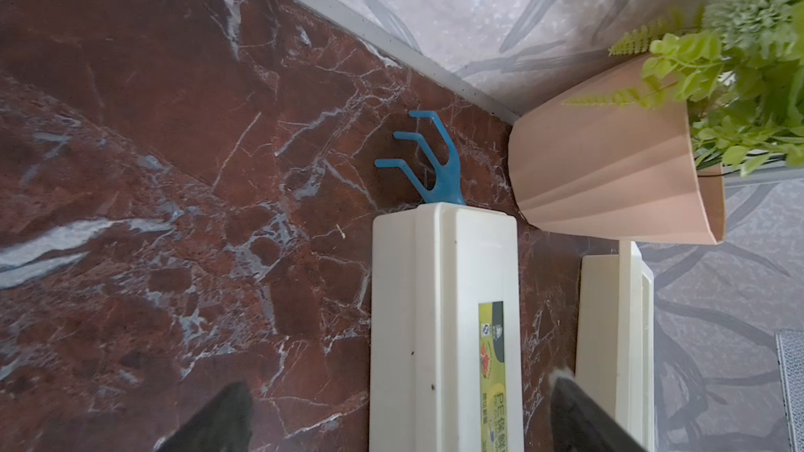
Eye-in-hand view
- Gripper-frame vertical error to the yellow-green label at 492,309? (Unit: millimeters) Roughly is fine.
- The gripper should go 83 millimeters down.
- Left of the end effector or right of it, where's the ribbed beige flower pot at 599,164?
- Hmm, right.
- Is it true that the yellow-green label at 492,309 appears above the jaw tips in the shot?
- Yes.
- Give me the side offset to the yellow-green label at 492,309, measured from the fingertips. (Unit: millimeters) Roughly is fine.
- Around 64 millimeters to the right.
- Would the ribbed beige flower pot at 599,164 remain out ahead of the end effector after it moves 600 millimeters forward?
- no
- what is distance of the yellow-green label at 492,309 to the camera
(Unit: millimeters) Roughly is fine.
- 240 millimeters or so.
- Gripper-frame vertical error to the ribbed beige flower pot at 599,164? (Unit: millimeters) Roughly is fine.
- Go 38 millimeters down.
